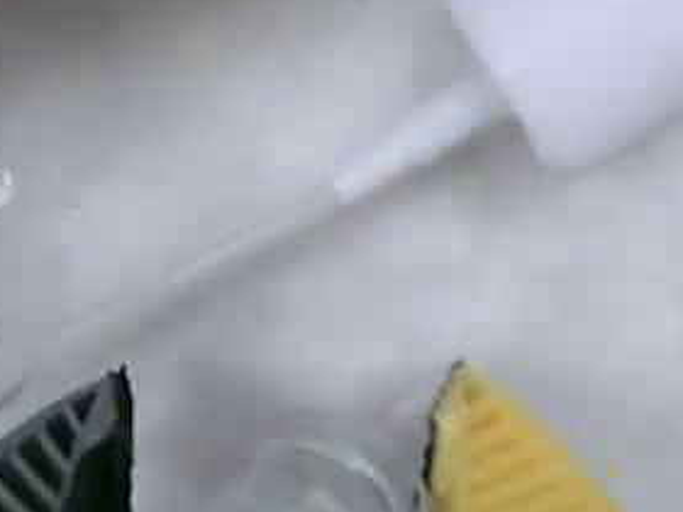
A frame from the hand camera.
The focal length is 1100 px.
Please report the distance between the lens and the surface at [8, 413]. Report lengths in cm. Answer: About 14.6 centimetres
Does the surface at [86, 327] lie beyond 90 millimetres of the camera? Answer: Yes
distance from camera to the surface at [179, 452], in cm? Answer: About 15.0 centimetres
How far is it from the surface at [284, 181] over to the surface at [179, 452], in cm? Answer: About 4.2 centimetres
